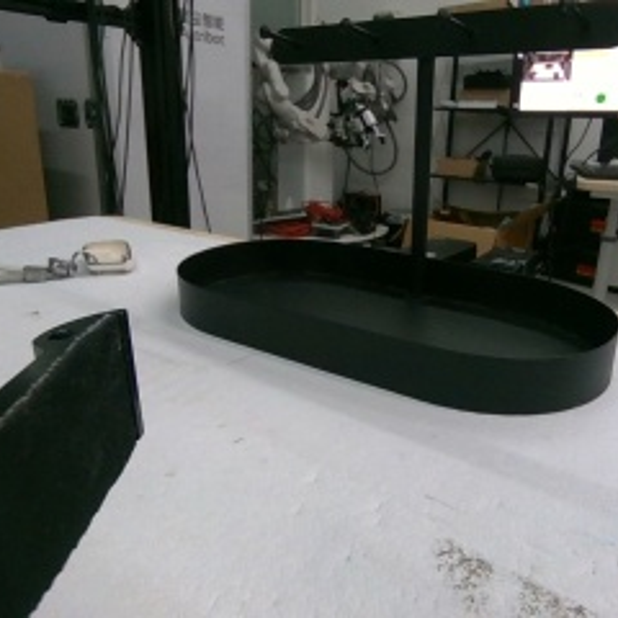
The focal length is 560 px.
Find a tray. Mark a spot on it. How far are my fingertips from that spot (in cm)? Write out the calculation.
Where the fingertips would meet: pixel (383, 341), depth ≈ 11.2 cm
Tray: pixel (400, 323), depth ≈ 38.3 cm
Forward = object depth - fingertip depth = 38.3 - 11.2 = 27.1 cm
Right of the fingertips ≈ 3.3 cm
Down from the fingertips ≈ 0.4 cm
Straight-line distance = sqrt(forward^2 + right^2 + down^2) = sqrt(27.1^2 + 3.3^2 + 0.4^2) = 27.3 cm
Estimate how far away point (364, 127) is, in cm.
322.8
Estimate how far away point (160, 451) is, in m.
0.232
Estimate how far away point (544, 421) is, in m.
0.263
